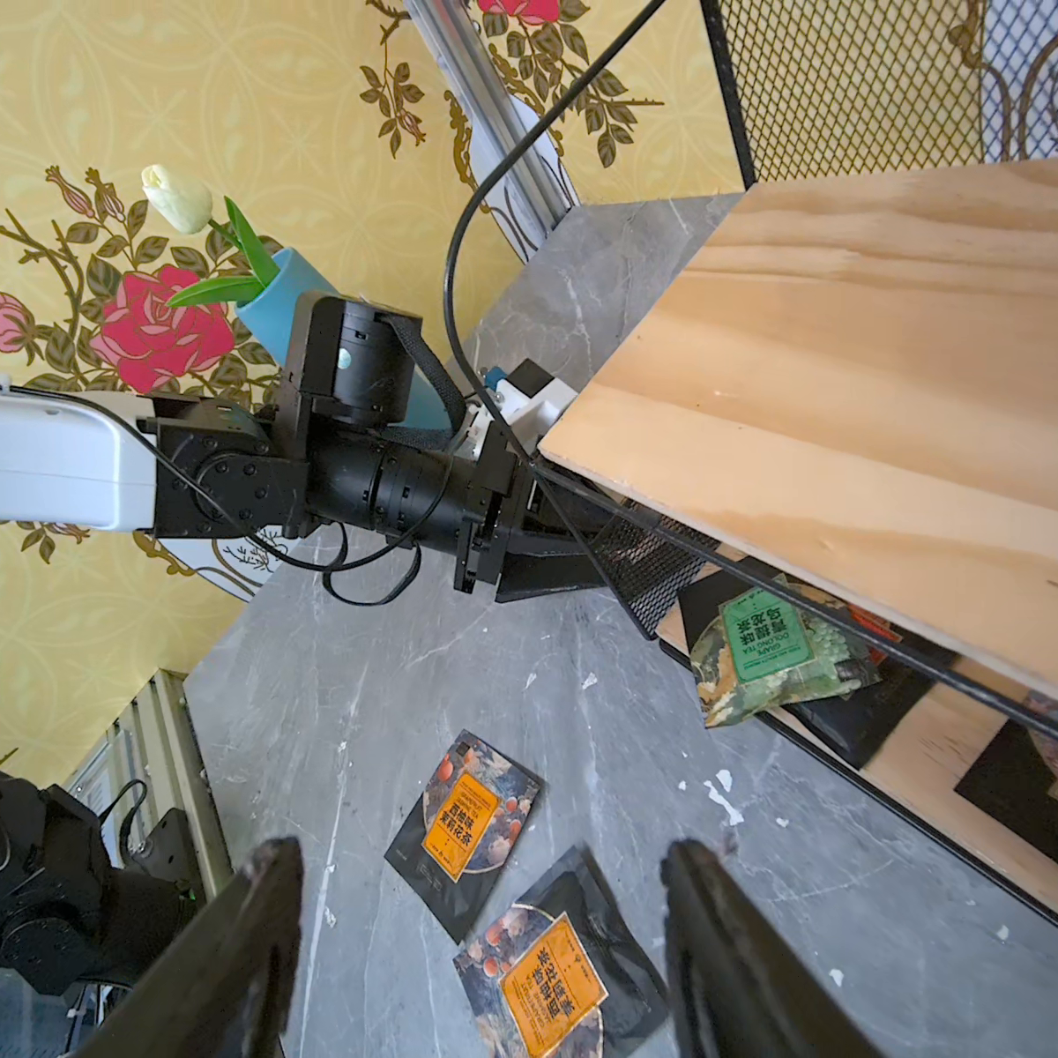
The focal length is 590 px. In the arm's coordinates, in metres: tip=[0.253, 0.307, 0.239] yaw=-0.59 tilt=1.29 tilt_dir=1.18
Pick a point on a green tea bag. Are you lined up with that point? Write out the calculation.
Green tea bag: pixel (771, 655)
Spot straight below the gripper: (797, 1040)
Error right in the picture: about 0.042 m (as if seen from straight overhead; perspective puts the point's pixel left of the landing spot)
Error up in the picture: about 0.134 m
Picture right, in the arm's axes = (cos(yaw), sin(yaw)) = (cos(-0.59), sin(-0.59)) = (0.831, -0.556)
Picture up, in the arm's axes = (-sin(yaw), cos(yaw)) = (0.556, 0.831)
Move = error right * picture right + error up * picture up = 0.042 * (0.831, -0.556) + 0.134 * (0.556, 0.831) = (0.109, 0.088) m
New position = tip + move = (0.253, 0.307) + (0.109, 0.088) = (0.362, 0.395) m
Distance to move = sqrt(0.109^2 + 0.088^2) = 0.140 m
Lined up (within 0.02 m)? 0.140 >= 0.02, so no
